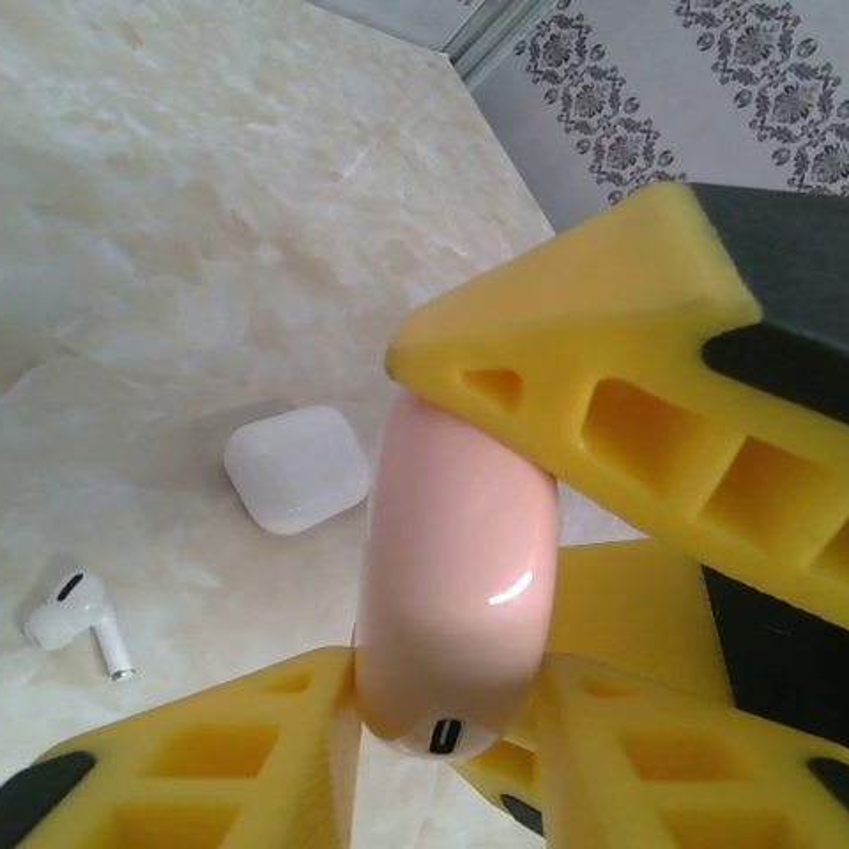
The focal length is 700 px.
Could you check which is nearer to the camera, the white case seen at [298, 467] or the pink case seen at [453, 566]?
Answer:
The pink case
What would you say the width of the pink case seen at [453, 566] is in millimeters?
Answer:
21 mm
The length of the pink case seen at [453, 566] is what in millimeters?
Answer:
37 mm
